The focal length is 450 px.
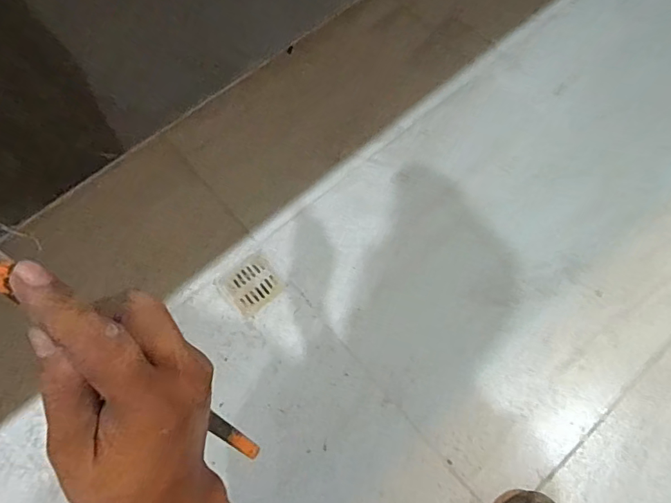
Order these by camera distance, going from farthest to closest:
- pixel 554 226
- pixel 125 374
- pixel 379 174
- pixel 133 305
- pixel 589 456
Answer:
pixel 379 174 → pixel 554 226 → pixel 589 456 → pixel 133 305 → pixel 125 374

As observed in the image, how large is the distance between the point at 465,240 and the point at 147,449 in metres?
0.676

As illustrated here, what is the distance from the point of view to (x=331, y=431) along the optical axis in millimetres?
717

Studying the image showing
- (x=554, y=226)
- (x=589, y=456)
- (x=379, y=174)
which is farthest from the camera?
(x=379, y=174)

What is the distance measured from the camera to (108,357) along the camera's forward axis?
0.631ft

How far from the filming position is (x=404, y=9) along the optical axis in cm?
99.4

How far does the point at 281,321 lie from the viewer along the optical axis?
2.598 feet

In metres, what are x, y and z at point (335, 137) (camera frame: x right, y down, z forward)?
(0.001, -0.229, 0.920)

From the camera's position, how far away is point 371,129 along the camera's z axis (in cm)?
91.4

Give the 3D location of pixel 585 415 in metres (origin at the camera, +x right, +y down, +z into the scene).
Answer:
(0.385, 0.254, 0.671)

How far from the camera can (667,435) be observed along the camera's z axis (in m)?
0.647

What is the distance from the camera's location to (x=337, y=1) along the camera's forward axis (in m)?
0.977

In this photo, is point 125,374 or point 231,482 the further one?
point 231,482

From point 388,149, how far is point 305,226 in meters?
0.226

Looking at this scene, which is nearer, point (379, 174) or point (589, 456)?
point (589, 456)

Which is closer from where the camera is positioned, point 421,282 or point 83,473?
point 83,473

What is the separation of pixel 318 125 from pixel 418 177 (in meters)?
0.238

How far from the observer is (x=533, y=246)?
2.555 ft

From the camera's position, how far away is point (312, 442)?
71.1 cm

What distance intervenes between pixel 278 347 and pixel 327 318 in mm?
94

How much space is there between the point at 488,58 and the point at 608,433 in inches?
29.40

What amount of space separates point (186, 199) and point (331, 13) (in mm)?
500

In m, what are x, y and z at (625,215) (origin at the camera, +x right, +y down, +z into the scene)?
(0.509, -0.063, 0.758)
